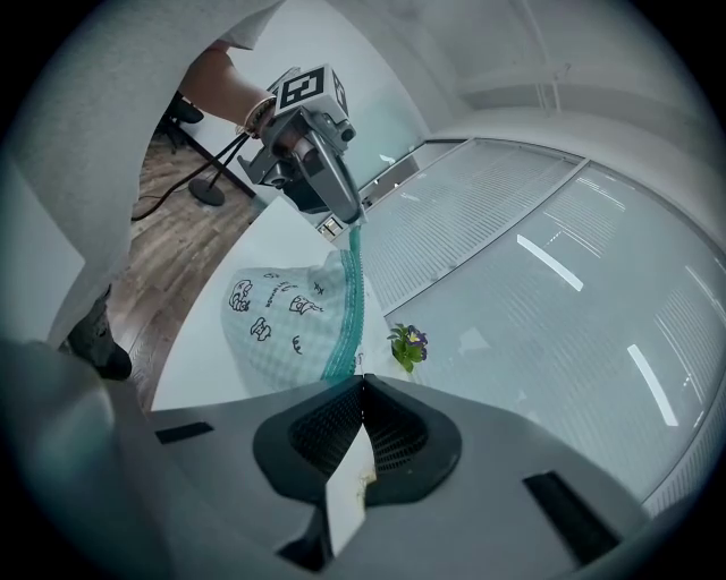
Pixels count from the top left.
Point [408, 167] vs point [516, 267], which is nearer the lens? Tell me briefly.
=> Pretty sure it's point [516, 267].
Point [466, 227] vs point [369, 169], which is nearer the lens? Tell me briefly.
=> Pretty sure it's point [466, 227].
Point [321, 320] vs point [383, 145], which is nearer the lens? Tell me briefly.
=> Pretty sure it's point [321, 320].
